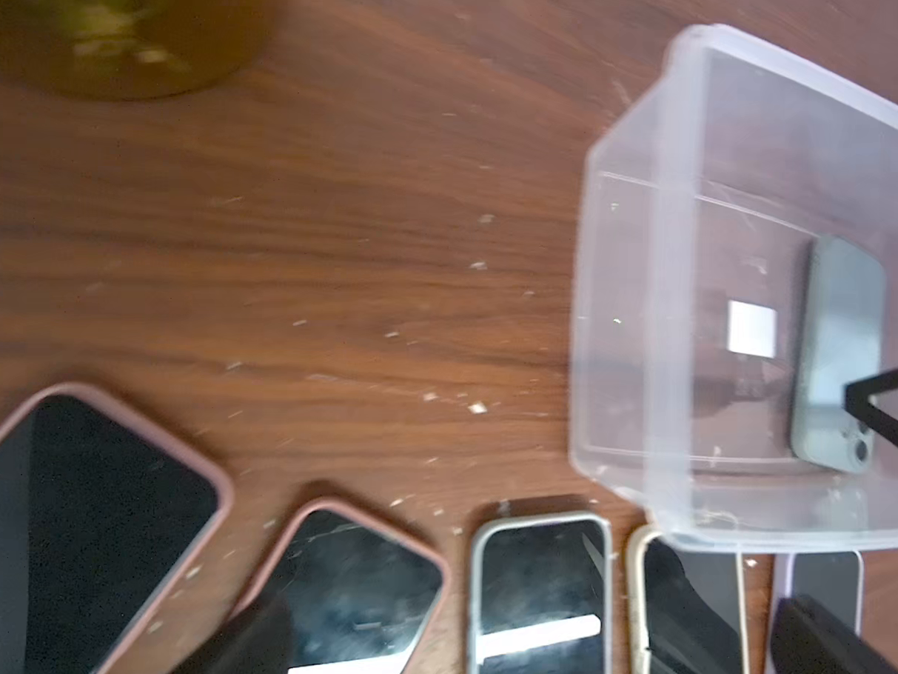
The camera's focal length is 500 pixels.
<question>How far is it, along the gripper's heading, from the fingertips to the pink phone at [363, 582]? Give it in centimeters. Leave out the unit.</question>
<answer>8.4</answer>
<question>Does the dusty-pink case at [82, 390] lie closer than 30cm to the tips of the claw? Return a boolean.</question>
<answer>true</answer>
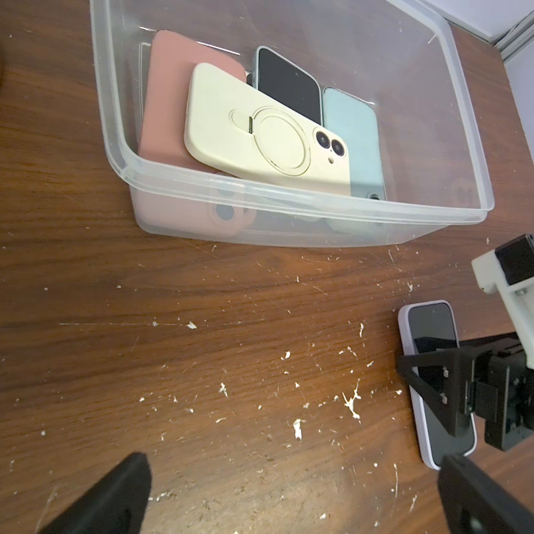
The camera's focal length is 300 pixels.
<question>How far is it, along the gripper's heading, from the fingertips to the phone at [247, 136]? Give it in centimeters. Leave out the unit.</question>
<answer>19.6</answer>
